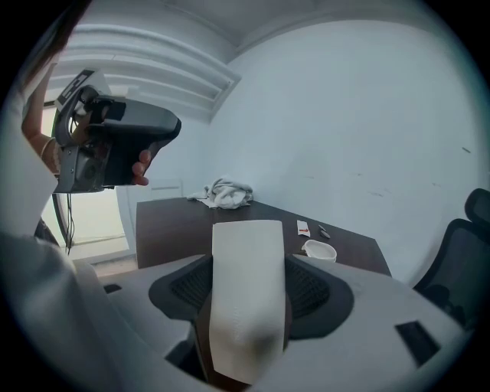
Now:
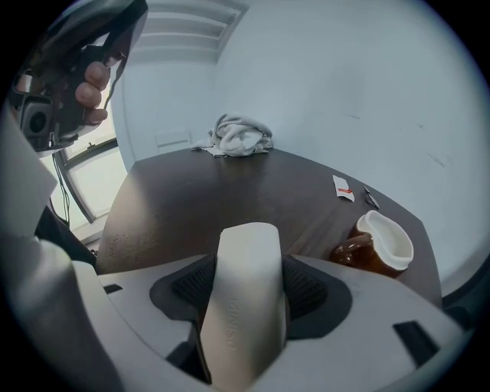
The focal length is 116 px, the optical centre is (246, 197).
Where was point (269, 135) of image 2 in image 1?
[250, 191]
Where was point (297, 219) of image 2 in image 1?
hidden
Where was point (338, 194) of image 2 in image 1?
[298, 233]
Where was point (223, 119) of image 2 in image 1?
[219, 181]
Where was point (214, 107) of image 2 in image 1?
[204, 161]
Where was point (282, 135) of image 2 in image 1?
[259, 189]
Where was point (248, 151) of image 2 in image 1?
[236, 205]
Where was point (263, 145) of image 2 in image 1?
[246, 199]
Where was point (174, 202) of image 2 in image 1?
[195, 242]
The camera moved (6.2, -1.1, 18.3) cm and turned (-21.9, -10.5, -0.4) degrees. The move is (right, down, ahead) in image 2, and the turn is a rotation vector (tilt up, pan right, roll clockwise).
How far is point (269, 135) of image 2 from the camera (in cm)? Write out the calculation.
Match in image 1: (250, 191)
Lens distortion: small
Without the rotation = (250, 191) rotated by (21.9, 10.5, 0.4) degrees = (274, 142)
Parallax in y = 142 - 135 = 7 px, too small to triangulate
Depth ≈ 65.6 cm
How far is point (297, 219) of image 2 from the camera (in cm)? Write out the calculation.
Match in image 1: hidden, so can't triangulate
Depth ≈ 21.8 cm
